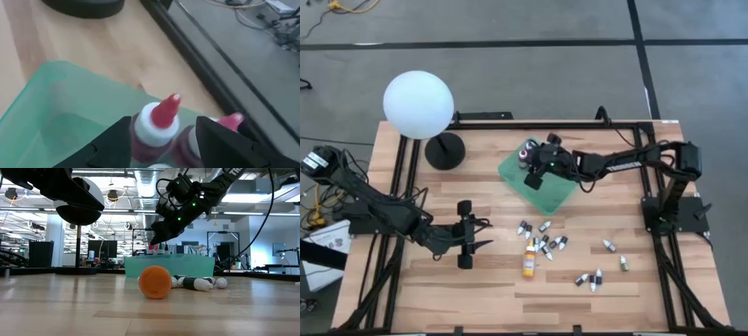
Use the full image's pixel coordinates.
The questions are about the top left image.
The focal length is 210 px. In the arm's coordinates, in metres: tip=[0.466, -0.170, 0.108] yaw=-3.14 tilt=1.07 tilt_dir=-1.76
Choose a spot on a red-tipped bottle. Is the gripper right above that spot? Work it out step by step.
Red-tipped bottle: at (153, 126)
Spot straight below the gripper: (136, 157)
Gap right in the picture ≈ 0.003 m
Gap up in the picture ≈ 0.011 m
Picture right, in the arm's axes = (cos(yaw), sin(yaw)) = (cos(-3.14), sin(-3.14)) = (-1.000, -0.002)
Picture up, in the arm's axes = (-sin(yaw), cos(yaw)) = (0.002, -1.000)
Move = gap right × picture right + gap up × picture up = 0.003 × (-1.000, -0.002) + 0.011 × (0.002, -1.000) = (-0.003, -0.011) m
New position = tip + move = (0.466, -0.170) + (-0.003, -0.011) = (0.463, -0.181) m
Length of the move = √((-0.003)² + (-0.011)²) = 0.011 m
Lined up (within 0.02 m)? 0.011 < 0.02, so yes
